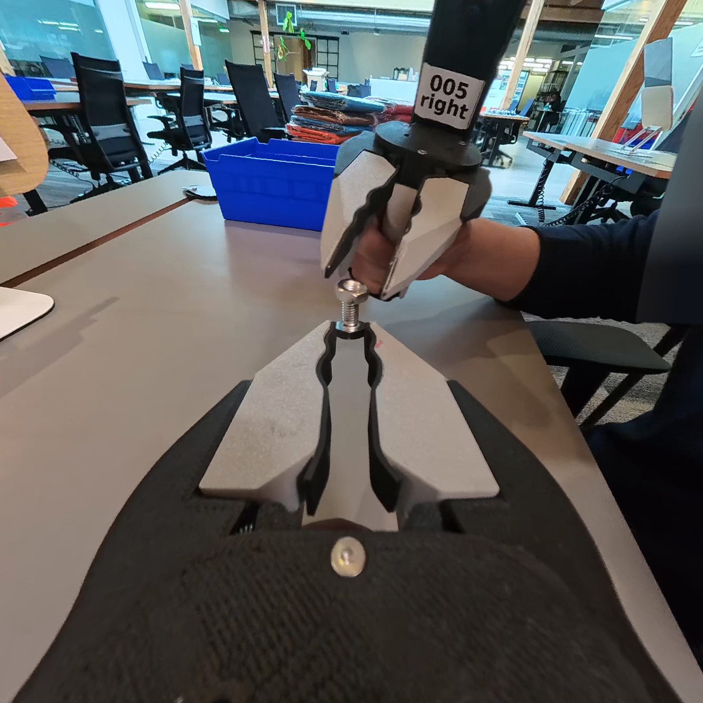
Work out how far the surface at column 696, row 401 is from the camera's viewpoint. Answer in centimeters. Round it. 22 centimeters
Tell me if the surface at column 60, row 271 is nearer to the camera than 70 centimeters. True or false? true
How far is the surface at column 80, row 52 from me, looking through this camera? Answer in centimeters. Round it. 489 centimeters
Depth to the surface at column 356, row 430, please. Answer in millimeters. 222 millimeters
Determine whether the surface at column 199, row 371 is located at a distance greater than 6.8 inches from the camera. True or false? true
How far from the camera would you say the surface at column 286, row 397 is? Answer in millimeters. 88 millimeters
